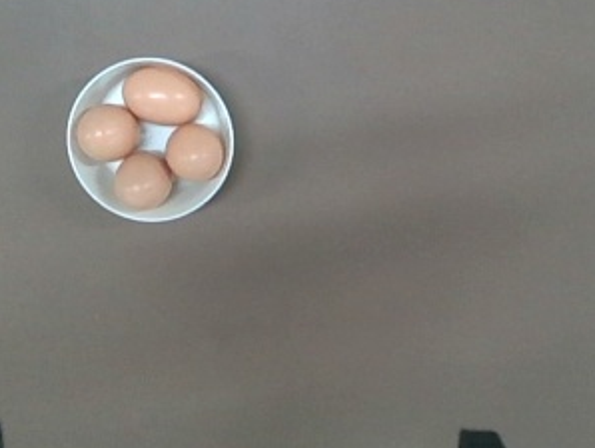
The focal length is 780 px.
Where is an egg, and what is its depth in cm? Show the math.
Location: (160, 93)
Edges: (124, 96), (200, 96)
Span in the image = 200 − 124 = 76 px
True span ≈ 5.4 cm
Depth = focal length × true span / span in the image = 780 × 5.4 / 76 = 55.4 cm
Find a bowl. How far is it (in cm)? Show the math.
Location: (104, 91)
Edges: (66, 140), (232, 140)
Span in the image = 232 − 66 = 166 px
True span ≈ 12.0 cm
Depth = focal length × true span / span in the image = 780 × 12.0 / 166 = 56.4 cm
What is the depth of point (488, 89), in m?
0.60
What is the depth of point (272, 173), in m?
0.61
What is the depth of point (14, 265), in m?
0.62
